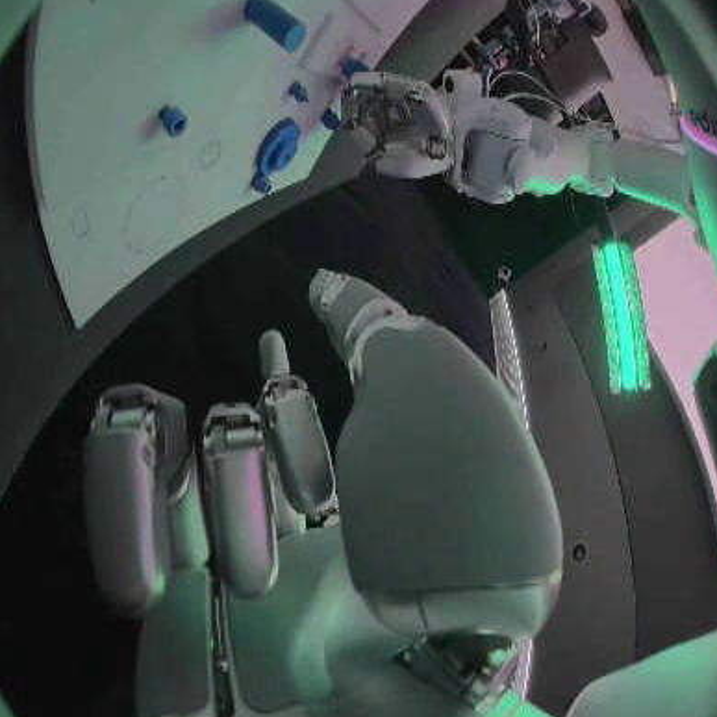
please estimate depth for the disc at (280, 147)
Use m.
Answer:
About 0.24 m.
please estimate depth for the spot at (532, 339)
Use m.
Answer:
About 1.85 m.
please estimate depth for the spot at (219, 117)
Use m.
Answer:
About 0.15 m.
please estimate depth for the spot at (562, 402)
Use m.
Answer:
About 1.34 m.
please estimate depth for the spot at (503, 230)
Use m.
Answer:
About 2.27 m.
please estimate depth for the spot at (173, 249)
Use m.
Answer:
About 0.22 m.
